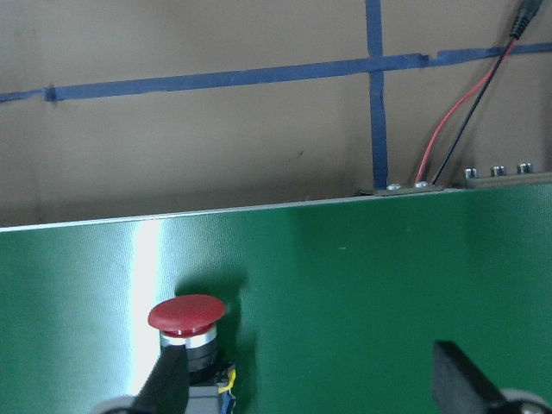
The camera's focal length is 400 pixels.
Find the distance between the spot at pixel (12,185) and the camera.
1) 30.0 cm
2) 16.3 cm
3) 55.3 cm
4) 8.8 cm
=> 1
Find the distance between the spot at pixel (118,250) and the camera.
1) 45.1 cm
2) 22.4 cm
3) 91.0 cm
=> 2
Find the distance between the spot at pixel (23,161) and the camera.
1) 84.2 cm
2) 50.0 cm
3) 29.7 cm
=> 3
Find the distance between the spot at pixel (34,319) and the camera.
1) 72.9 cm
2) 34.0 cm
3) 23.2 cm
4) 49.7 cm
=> 3
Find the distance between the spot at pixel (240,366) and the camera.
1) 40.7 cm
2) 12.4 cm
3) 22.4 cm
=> 3
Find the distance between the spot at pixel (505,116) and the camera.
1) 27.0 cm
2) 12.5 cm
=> 1
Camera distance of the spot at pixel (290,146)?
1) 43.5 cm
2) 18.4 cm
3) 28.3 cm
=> 3
